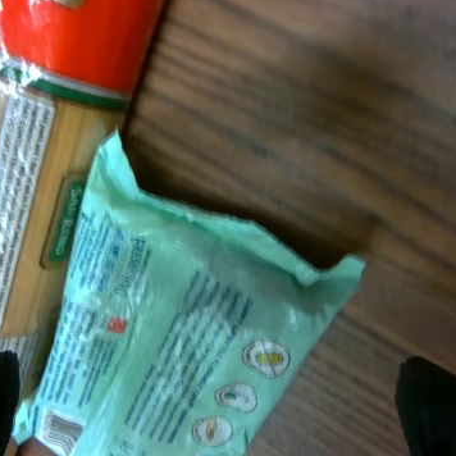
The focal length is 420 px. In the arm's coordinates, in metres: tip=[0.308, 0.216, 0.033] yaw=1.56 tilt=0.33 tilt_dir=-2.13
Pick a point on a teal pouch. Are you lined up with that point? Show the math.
Teal pouch: pixel (197, 313)
Where the gripper would land: (227, 340)
Error right in the image ≈ -0.008 m
Error up in the image ≈ 0.007 m
Image right, in the arm's axes = (cos(yaw), sin(yaw)) = (cos(1.56), sin(1.56)) = (0.011, 1.000)
Image up, in the arm's axes = (-sin(yaw), cos(yaw)) = (-1.000, 0.011)
Move = error right × image right + error up × image up = -0.008 × (0.011, 1.000) + 0.007 × (-1.000, 0.011) = (-0.007, -0.008) m
Goal = tip + move = (0.308, 0.216) + (-0.007, -0.008) = (0.301, 0.208) m
Length of the move = √((-0.007)² + (-0.008)²) = 0.011 m
Lined up (within 0.02 m)? 0.011 < 0.02, so yes
